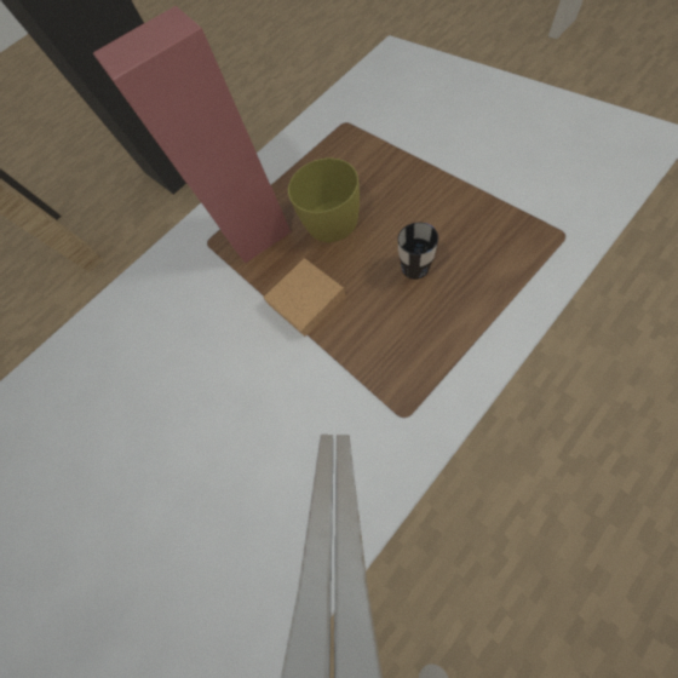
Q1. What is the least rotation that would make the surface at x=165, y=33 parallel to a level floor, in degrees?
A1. 0

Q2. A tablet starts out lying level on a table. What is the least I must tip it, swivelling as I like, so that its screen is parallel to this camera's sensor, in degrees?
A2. 24

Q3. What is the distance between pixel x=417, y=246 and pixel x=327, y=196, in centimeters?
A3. 17.0

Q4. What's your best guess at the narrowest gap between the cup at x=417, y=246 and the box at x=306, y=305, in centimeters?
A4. 8.1

